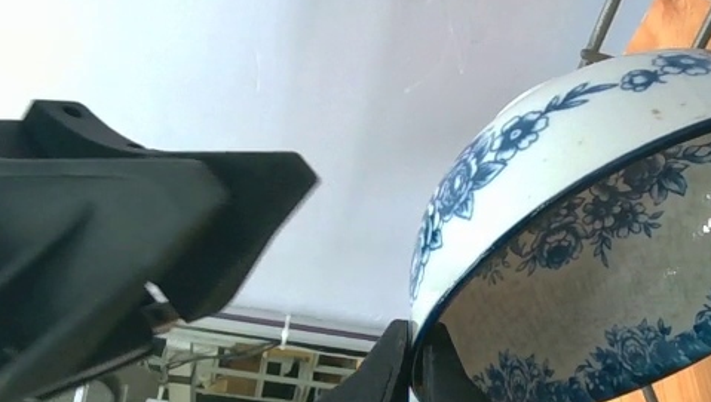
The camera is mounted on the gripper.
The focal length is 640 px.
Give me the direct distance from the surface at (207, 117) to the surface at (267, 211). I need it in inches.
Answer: 14.7
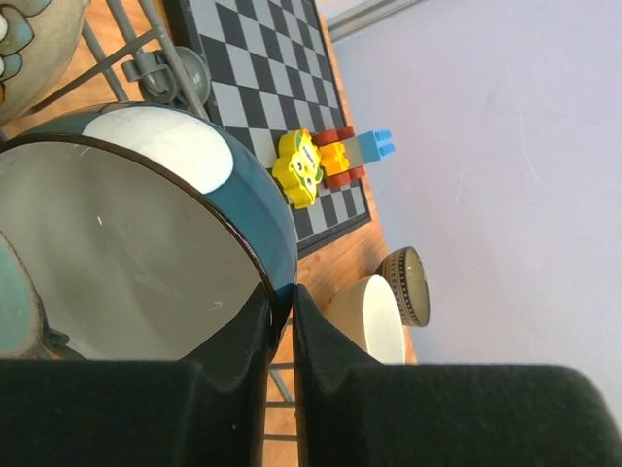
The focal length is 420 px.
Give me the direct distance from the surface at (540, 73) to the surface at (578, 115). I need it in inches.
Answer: 3.1
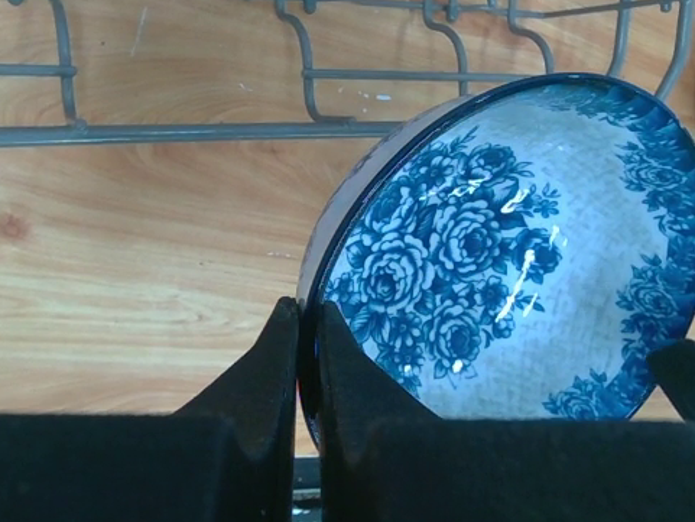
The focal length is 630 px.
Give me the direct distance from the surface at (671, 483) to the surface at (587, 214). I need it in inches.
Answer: 6.4
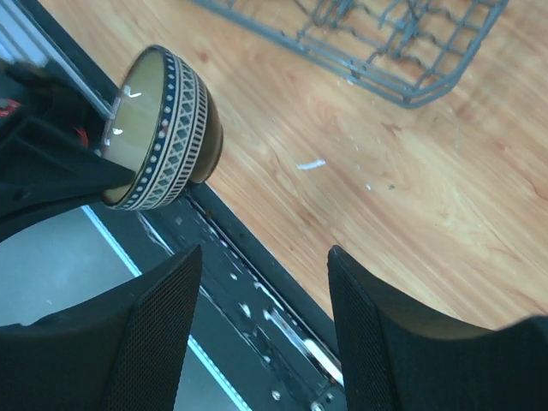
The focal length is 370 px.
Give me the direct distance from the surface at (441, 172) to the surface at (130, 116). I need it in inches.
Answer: 12.3
